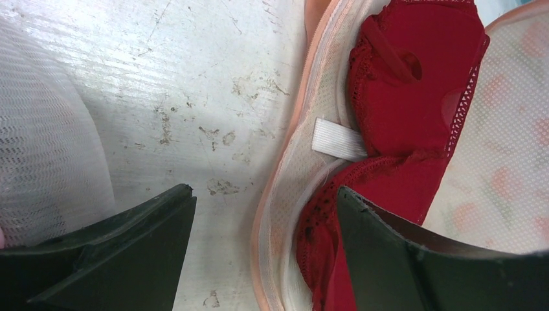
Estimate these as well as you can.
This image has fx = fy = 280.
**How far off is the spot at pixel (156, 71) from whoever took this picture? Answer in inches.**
approx. 6.0 inches

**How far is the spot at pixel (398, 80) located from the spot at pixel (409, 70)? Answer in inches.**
approx. 0.4 inches

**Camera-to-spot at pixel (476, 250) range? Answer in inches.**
approx. 2.6 inches

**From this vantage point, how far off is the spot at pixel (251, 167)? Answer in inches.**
approx. 7.5 inches

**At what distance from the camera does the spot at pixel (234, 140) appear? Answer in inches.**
approx. 7.1 inches

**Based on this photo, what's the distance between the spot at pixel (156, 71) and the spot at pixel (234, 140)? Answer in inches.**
approx. 2.4 inches

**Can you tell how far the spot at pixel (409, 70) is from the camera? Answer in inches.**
approx. 7.5 inches

